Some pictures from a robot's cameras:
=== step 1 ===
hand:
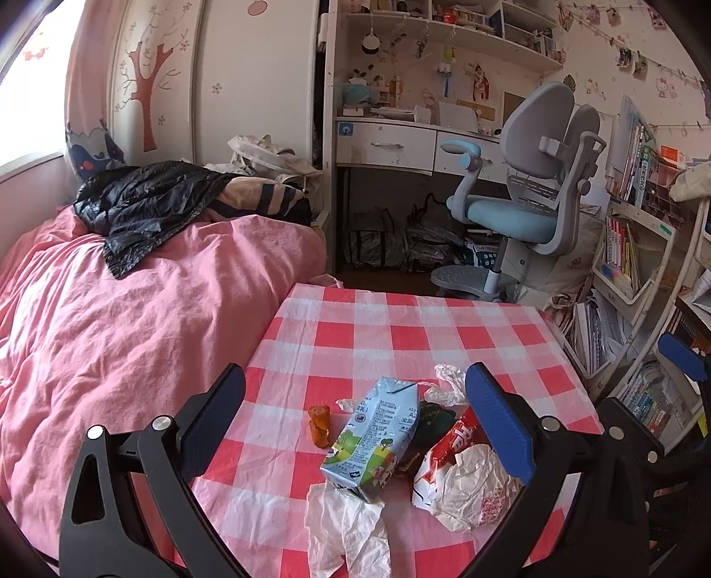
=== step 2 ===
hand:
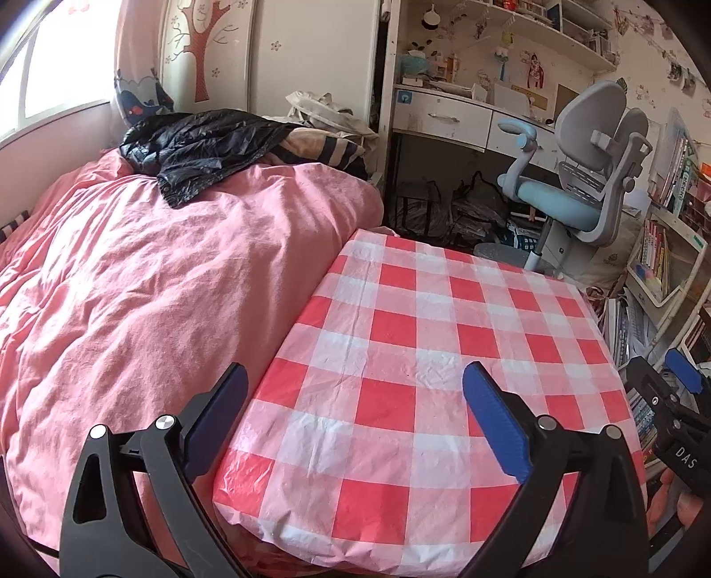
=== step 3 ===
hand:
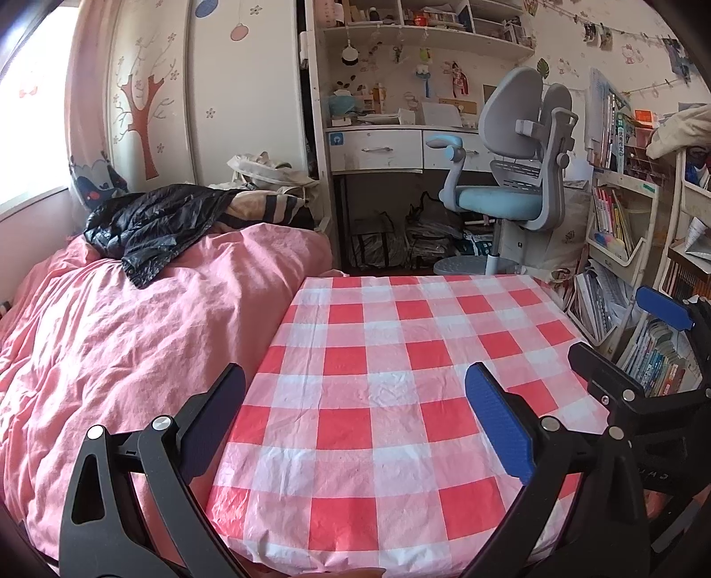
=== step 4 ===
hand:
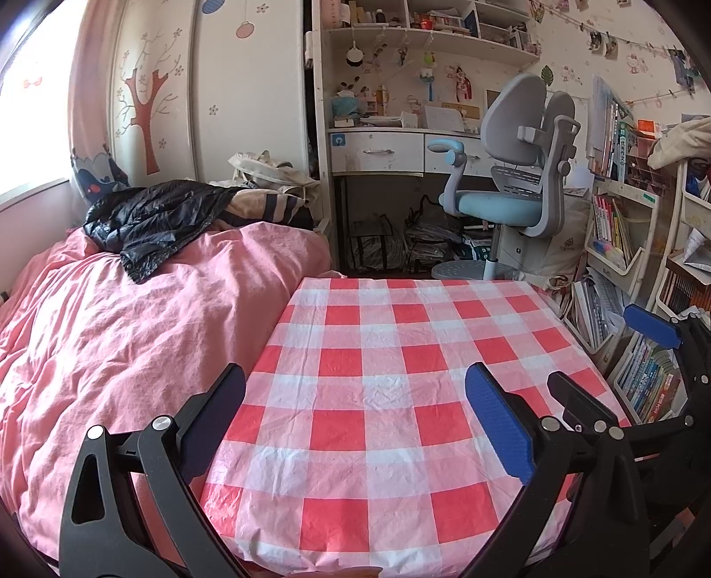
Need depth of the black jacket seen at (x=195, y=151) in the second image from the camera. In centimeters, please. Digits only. 58.1
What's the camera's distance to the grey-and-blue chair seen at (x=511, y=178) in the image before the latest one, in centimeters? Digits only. 68.3
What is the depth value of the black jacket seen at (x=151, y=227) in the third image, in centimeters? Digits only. 62.3
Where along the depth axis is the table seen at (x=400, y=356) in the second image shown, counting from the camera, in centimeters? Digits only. 29.5
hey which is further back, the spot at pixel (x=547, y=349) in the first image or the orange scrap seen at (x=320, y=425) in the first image spot at pixel (x=547, y=349) in the first image
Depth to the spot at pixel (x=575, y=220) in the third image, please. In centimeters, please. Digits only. 74.2
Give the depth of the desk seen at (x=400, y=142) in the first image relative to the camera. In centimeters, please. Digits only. 98.6
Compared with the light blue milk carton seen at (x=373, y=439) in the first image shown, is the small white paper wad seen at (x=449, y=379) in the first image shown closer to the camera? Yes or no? No.
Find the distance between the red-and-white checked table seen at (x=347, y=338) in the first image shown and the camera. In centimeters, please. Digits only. 39.6
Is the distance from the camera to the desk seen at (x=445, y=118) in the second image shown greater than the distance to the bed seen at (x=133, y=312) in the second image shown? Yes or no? Yes.
